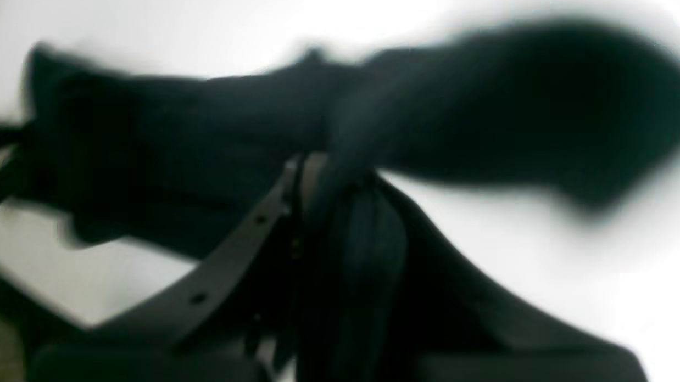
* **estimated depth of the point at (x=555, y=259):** 217 millimeters
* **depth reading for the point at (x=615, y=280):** 207 millimeters
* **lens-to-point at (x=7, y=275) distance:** 348 millimeters
